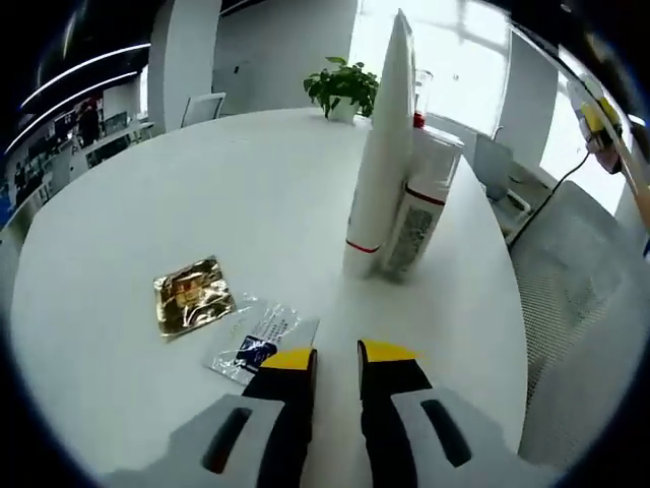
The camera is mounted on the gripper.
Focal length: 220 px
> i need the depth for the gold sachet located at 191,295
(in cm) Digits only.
13.5
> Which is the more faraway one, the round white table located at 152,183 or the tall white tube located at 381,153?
round white table
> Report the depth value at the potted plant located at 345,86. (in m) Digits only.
0.730
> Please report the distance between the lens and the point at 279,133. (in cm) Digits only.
55.0
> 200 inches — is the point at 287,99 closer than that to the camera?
Yes.
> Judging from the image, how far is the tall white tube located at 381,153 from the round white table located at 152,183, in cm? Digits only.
37.8
